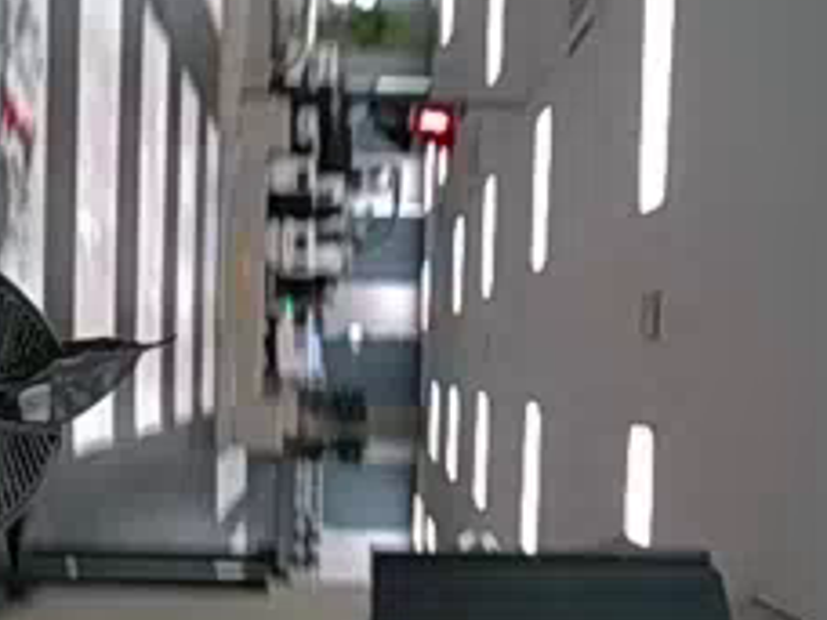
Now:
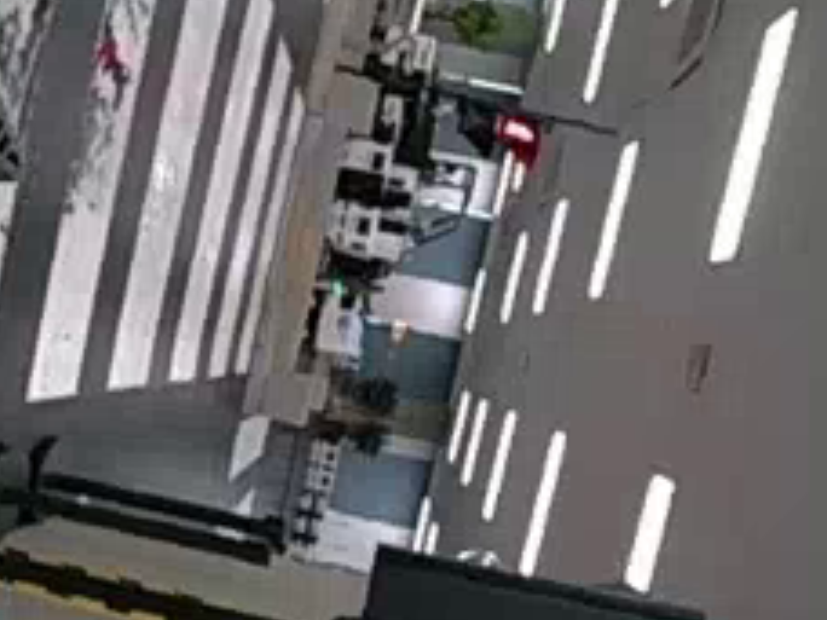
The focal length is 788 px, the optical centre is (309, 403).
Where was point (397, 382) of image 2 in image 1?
[365, 390]
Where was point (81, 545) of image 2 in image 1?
[75, 609]
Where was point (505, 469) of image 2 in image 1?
[488, 452]
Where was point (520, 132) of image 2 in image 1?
[435, 121]
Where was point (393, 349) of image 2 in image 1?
[355, 360]
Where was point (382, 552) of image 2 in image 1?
[382, 559]
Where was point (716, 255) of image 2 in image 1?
[646, 204]
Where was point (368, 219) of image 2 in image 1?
[304, 235]
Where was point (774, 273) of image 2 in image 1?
[704, 209]
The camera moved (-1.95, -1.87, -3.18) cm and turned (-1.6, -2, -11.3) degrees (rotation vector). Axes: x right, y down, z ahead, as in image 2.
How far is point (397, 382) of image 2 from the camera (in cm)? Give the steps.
Match in image 1: (365, 390)
Lens distortion: small
Without the rotation = (365, 390) rotated by (1.6, 2, 11.3) degrees = (396, 382)
Disparity in x = 396 - 397 = -1 px, too small to triangulate
Depth ≈ 1367.8 cm
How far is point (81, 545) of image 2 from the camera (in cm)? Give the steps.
Match in image 1: (75, 609)
Lens distortion: small
Without the rotation = (75, 609) rotated by (1.6, 2, 11.3) degrees = (73, 538)
Disparity in x = 73 - 81 = -8 px, too small to triangulate
Depth ≈ 261.4 cm
